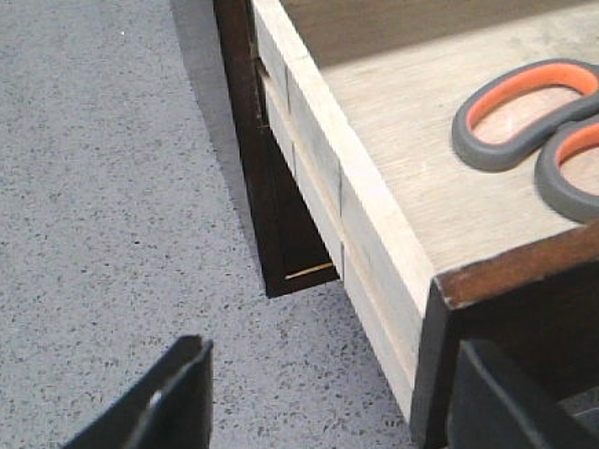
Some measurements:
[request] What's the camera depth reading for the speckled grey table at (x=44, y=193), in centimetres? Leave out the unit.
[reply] 45.4
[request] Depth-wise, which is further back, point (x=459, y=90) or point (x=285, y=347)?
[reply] point (x=285, y=347)
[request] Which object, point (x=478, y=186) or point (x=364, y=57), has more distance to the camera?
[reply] point (x=364, y=57)
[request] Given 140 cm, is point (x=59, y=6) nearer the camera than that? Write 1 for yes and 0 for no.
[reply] 1
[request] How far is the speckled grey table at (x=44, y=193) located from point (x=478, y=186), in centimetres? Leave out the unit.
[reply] 30.5
